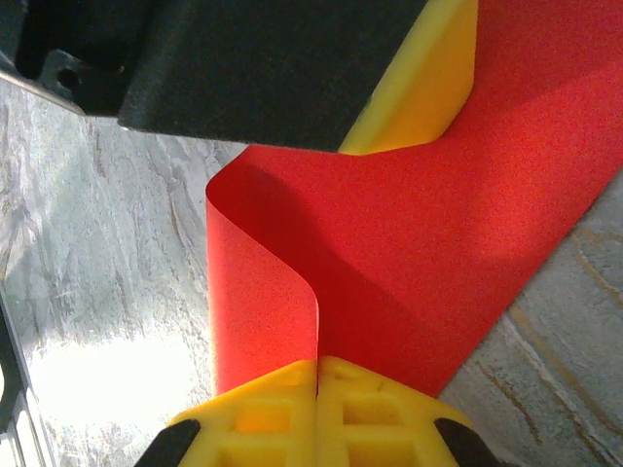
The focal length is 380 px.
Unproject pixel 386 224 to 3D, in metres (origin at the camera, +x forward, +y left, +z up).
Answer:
(0.100, -0.020, 0.003)

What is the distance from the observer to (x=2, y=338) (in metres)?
0.312

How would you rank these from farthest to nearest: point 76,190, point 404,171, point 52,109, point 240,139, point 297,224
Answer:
point 52,109
point 76,190
point 297,224
point 404,171
point 240,139

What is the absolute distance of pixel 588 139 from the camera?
74mm

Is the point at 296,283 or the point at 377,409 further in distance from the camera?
the point at 296,283

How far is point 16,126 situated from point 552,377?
45.1cm

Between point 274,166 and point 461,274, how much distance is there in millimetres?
70

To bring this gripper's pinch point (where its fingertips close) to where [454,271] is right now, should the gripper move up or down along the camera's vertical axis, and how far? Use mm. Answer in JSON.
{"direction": "up", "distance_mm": 27}

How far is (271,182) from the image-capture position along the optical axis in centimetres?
12.8

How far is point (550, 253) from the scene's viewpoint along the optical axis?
0.253 feet

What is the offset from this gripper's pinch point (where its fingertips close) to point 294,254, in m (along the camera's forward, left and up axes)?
(0.027, 0.007, 0.029)

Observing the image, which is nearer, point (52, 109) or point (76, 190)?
point (76, 190)

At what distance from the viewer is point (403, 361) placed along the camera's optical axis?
9.4cm

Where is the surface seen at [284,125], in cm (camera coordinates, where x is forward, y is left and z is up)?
(6.2, 0.5, 1.8)

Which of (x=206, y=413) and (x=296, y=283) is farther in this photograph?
(x=296, y=283)

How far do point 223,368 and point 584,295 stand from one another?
11.2cm

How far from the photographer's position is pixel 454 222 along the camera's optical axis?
89 millimetres

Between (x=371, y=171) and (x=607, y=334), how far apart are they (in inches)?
2.48

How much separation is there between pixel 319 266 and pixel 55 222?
0.778 feet

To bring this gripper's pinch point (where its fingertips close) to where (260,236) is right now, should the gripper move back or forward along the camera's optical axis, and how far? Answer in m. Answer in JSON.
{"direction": "forward", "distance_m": 0.037}

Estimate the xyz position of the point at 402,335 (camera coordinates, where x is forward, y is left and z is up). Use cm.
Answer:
(9.5, -2.2, -2.5)

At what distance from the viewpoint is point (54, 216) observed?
0.879ft

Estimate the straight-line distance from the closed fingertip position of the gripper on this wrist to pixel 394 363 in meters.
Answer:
0.020

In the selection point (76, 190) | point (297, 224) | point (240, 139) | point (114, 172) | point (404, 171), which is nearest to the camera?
point (240, 139)

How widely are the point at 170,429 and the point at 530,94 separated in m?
0.096

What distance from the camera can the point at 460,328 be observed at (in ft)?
0.284

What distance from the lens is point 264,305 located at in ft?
0.412
